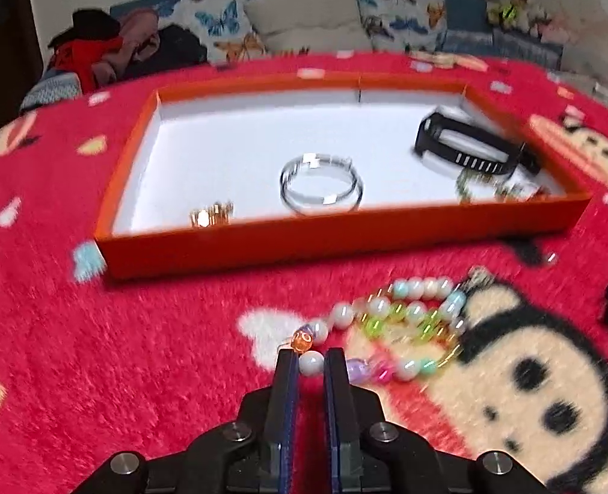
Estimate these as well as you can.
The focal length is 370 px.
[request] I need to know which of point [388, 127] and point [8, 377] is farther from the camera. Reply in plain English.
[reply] Ranking point [388, 127] and point [8, 377] by depth, the farther comes out as point [388, 127].
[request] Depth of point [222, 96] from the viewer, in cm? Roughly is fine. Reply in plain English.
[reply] Relative to the camera, point [222, 96] sits at a depth of 30cm.
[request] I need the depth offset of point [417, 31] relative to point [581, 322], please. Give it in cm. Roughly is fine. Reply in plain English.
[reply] Compared with point [581, 322], point [417, 31] is farther from the lens by 153cm.
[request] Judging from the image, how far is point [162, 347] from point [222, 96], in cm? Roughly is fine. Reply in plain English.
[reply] The vector from point [162, 347] to point [222, 96] has a length of 23cm.
